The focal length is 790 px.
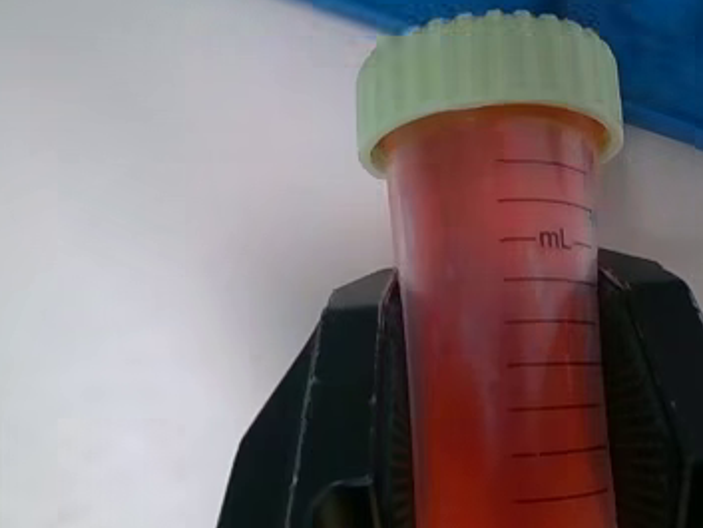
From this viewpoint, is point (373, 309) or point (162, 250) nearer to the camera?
point (373, 309)

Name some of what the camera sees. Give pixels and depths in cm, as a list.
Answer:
- red test tube [504, 381]: 8.2 cm

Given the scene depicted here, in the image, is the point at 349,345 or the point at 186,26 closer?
the point at 349,345

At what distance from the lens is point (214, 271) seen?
11.6 cm

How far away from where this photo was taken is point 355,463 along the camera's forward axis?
0.07 meters

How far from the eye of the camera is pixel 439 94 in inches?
3.40

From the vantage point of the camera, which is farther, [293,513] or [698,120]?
[698,120]

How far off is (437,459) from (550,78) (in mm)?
43

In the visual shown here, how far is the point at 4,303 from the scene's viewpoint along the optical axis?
119 millimetres

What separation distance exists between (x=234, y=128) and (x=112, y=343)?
36 millimetres

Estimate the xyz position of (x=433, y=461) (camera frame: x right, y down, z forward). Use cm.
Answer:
(0.9, 2.1, 8.5)

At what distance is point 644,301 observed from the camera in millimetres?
82

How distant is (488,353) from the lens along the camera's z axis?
83 mm

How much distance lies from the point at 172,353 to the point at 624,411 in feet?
0.21

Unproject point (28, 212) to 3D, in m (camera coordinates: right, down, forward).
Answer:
(-0.047, -0.008, 0.121)

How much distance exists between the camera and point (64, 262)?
119 millimetres

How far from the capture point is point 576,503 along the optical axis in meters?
0.08
